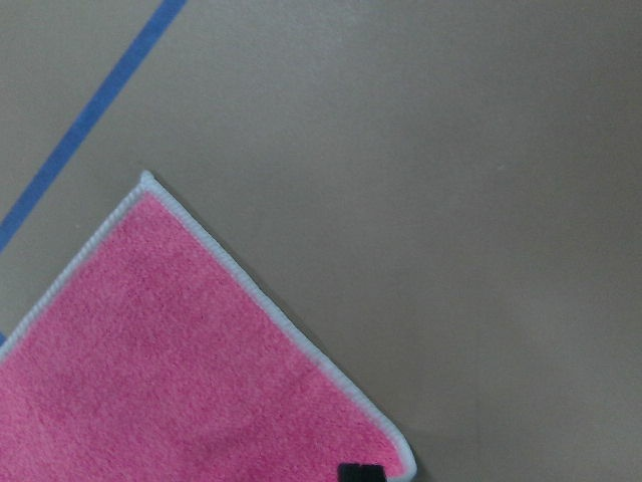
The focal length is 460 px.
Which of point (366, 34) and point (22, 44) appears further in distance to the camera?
point (22, 44)

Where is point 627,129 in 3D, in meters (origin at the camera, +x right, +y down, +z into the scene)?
(0.123, -0.044, 0.185)

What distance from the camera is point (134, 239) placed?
23.1 centimetres

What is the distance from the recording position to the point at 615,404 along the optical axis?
191mm

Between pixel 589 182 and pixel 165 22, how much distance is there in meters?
0.20

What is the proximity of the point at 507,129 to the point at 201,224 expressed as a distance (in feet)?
0.47

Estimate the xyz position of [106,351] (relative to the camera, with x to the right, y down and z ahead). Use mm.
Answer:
(-109, 57, 235)

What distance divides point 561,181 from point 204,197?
0.16 metres

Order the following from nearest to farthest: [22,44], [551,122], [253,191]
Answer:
[551,122], [253,191], [22,44]

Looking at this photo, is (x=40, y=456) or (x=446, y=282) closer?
(x=446, y=282)

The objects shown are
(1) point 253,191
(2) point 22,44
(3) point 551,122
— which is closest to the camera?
(3) point 551,122

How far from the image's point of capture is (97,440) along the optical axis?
23.7 cm

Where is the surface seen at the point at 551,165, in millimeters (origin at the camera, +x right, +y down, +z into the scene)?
(95, -31, 192)

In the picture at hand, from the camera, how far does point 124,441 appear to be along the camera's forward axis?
234mm

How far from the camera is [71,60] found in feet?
0.77

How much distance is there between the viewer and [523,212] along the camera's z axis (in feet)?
0.64

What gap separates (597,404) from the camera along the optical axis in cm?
19.2

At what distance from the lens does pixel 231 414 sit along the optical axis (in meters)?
0.22

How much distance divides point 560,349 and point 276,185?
5.62 inches

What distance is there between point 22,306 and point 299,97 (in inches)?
7.27

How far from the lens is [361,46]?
0.20 metres

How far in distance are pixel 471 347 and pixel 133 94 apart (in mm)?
199

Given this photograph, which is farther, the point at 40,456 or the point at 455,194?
the point at 40,456
